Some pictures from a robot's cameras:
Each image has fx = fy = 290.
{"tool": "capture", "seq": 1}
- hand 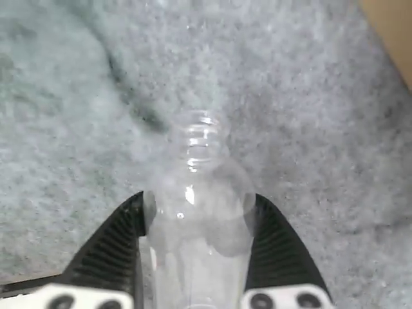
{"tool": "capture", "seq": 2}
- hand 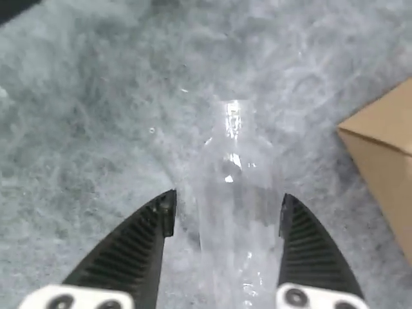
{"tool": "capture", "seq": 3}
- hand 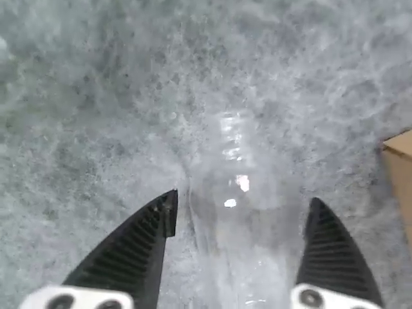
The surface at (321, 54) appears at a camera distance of 4.6 inches.
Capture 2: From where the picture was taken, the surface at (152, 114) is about 5.6 inches away.
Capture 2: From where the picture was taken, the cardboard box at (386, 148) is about 4.5 inches away.
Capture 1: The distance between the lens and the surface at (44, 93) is 5.1 inches.
